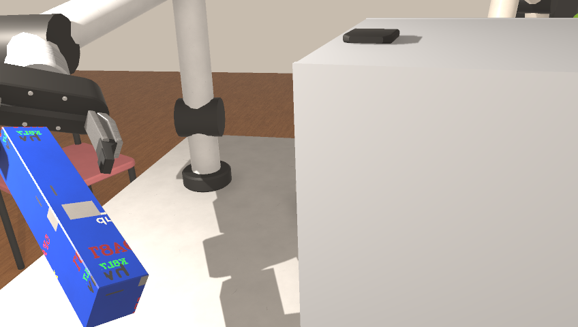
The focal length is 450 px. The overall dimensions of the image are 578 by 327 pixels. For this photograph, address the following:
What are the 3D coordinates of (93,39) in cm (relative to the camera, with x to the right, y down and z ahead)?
(-30.0, -19.1, 69.6)

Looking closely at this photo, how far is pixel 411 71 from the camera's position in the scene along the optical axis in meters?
0.264

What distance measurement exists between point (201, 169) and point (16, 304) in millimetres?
434

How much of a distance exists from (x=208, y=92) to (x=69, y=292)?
0.650 metres

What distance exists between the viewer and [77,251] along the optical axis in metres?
0.332

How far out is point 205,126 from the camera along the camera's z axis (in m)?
0.946

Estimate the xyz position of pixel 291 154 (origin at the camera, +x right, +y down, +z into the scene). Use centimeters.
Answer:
(0.6, -2.2, 117.9)

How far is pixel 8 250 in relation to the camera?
6.980ft

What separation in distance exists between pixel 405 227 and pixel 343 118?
0.086 m

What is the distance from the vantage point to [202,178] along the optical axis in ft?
3.224

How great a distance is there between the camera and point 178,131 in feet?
3.139

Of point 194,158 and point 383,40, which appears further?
point 194,158

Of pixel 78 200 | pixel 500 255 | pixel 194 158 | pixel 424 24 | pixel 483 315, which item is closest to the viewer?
pixel 500 255

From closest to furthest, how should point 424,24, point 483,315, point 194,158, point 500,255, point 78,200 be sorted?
point 500,255 → point 483,315 → point 78,200 → point 424,24 → point 194,158

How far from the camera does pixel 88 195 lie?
0.388m

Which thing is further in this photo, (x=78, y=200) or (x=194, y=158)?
(x=194, y=158)

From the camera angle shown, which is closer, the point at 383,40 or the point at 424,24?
the point at 383,40

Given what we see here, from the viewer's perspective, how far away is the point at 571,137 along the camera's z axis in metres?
0.249

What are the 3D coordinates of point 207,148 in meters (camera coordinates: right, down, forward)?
(-0.176, -0.032, 0.980)

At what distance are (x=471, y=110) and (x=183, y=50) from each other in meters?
0.745

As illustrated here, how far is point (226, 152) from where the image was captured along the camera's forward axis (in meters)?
1.207

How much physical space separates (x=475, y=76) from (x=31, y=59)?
494 mm

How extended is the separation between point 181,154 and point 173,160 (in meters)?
0.038
